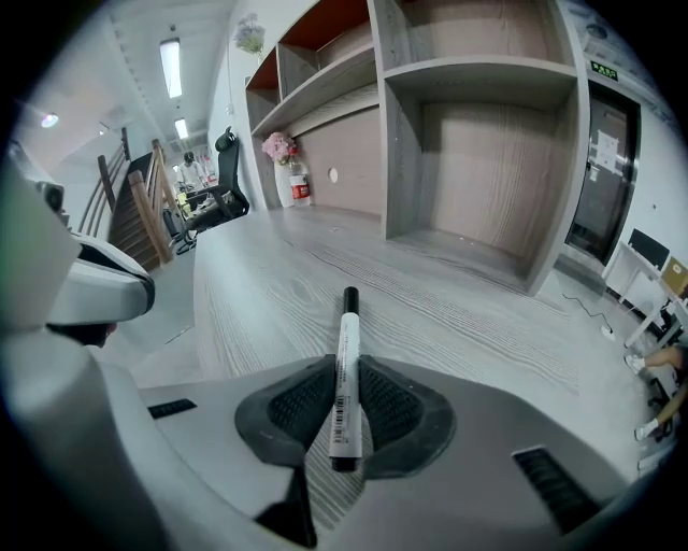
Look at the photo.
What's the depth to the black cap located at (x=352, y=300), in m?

The camera is 0.150 m from the black cap located at (x=352, y=300).

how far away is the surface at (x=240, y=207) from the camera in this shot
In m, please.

About 1.245 m.

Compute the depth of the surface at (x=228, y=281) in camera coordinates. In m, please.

About 0.221 m.

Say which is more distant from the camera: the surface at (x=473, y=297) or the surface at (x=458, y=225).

The surface at (x=458, y=225) is further.

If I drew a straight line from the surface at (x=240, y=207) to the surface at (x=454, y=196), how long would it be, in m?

~1.600 m

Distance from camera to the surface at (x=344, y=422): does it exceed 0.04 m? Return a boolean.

true

